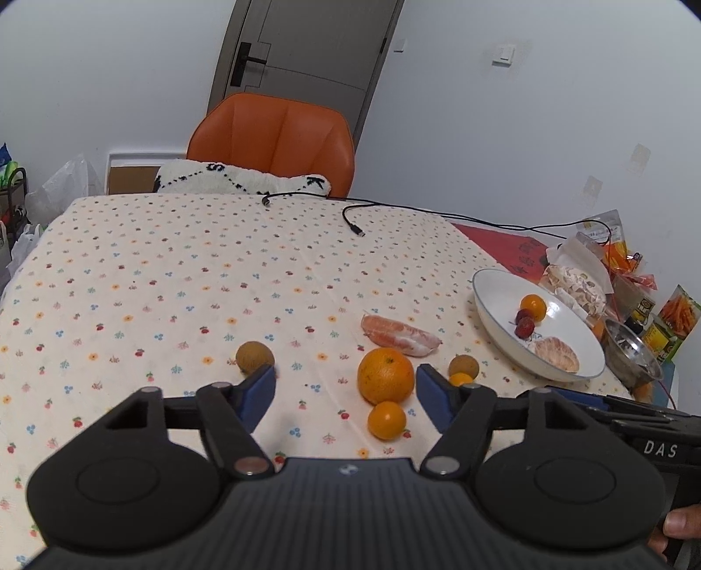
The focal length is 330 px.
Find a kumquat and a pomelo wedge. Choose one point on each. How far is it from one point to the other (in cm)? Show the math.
Kumquat: at (386, 420), depth ≈ 19.7 cm
Pomelo wedge: at (401, 336), depth ≈ 27.7 cm
Difference in the image plane ≈ 4.9 cm
Depth difference = 27.7 − 19.7 = 8.0 cm
Total distance = √(difference in the image plane² + depth difference²) = √(4.9² + 8.0²) = 9.4 cm
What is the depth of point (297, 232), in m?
0.431
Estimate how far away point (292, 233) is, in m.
0.426
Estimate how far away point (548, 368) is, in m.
0.268
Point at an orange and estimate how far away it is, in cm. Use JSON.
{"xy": [385, 376], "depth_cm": 21.4}
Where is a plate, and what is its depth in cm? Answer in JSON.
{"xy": [495, 303], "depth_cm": 39.6}
